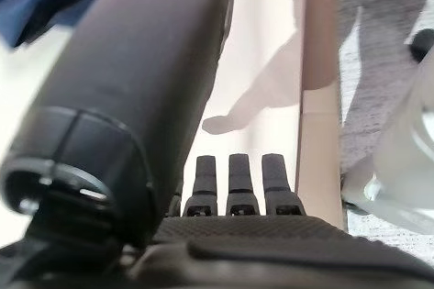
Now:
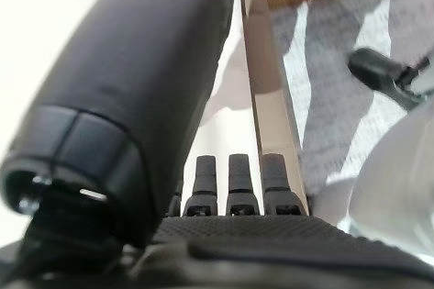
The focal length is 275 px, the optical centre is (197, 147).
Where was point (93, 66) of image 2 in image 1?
on the gripper
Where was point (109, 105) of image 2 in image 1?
on the gripper
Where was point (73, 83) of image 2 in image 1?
on the gripper
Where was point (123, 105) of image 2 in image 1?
on the gripper
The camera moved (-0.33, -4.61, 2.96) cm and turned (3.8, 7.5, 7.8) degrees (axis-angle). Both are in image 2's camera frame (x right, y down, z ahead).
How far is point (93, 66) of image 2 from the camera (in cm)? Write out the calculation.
Match in image 1: it moves with the camera, so can't triangulate
Depth ≈ 5.4 cm
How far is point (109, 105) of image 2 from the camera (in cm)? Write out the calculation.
Match in image 1: it moves with the camera, so can't triangulate
Depth ≈ 5.1 cm
